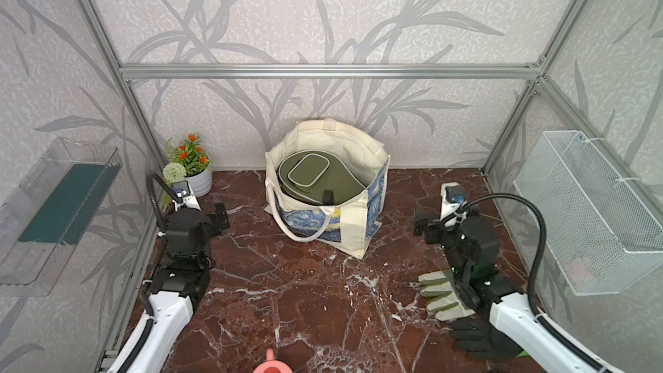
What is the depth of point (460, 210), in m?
0.654
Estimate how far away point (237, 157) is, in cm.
124.1
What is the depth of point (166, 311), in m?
0.519
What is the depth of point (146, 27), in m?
0.887
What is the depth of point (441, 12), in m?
0.865
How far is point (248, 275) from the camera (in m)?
0.969
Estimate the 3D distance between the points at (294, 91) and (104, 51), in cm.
51.6
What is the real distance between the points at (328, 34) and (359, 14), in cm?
9.2
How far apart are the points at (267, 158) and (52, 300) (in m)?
0.582
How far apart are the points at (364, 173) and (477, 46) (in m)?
0.465
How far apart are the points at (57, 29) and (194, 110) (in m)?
0.391
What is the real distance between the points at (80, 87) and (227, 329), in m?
0.709
